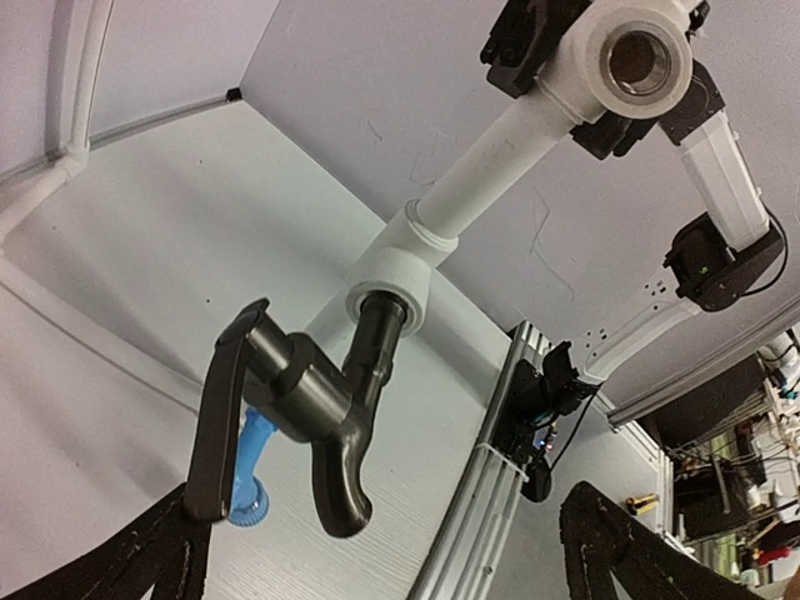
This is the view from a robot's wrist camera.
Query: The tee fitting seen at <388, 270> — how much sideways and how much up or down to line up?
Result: Left by 0.1 cm; up by 1.3 cm.
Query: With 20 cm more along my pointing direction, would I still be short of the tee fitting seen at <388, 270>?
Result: No.
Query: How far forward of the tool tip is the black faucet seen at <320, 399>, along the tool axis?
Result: 4.4 cm.
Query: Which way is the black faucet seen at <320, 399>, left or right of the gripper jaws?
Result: Left.
